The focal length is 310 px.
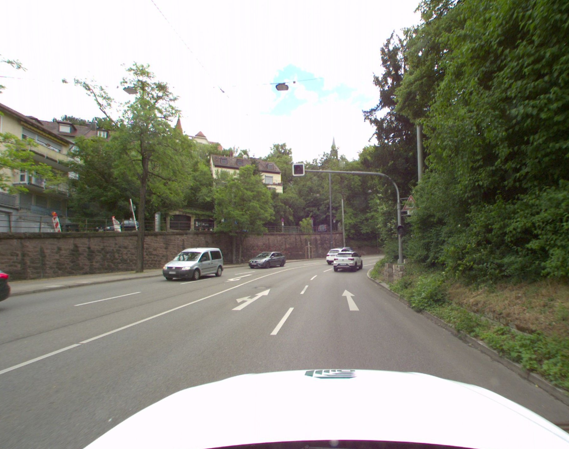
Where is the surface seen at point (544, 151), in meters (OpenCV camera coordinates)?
(4.13, -1.16, 4.51)

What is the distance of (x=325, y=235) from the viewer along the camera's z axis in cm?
4837

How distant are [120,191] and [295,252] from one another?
2181 cm

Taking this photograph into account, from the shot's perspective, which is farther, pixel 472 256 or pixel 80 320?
pixel 80 320

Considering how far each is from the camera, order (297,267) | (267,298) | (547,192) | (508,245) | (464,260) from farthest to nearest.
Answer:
(297,267) > (267,298) > (464,260) > (508,245) > (547,192)

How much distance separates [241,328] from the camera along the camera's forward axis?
6529mm

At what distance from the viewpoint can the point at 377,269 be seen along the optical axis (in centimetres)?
1850

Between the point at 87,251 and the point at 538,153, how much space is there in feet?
77.5

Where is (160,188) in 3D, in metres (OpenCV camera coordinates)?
(-8.56, -2.41, 23.65)

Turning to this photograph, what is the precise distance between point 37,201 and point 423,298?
36992mm

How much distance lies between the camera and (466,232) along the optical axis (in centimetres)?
726

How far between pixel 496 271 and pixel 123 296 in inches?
465

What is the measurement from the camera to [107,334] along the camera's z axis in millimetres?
6404

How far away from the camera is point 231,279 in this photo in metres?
18.4

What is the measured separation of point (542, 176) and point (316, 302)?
6700 mm

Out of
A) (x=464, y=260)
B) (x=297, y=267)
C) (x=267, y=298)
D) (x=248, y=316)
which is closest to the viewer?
(x=464, y=260)

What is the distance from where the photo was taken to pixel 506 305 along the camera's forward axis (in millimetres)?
4901

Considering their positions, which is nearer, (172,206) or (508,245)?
(508,245)

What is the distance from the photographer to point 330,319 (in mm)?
7168

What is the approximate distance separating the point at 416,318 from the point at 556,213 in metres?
3.54

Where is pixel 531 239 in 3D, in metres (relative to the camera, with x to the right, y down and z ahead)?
(4.47, 0.26, 5.02)

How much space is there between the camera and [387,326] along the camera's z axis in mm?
6176

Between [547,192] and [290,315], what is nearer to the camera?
[547,192]
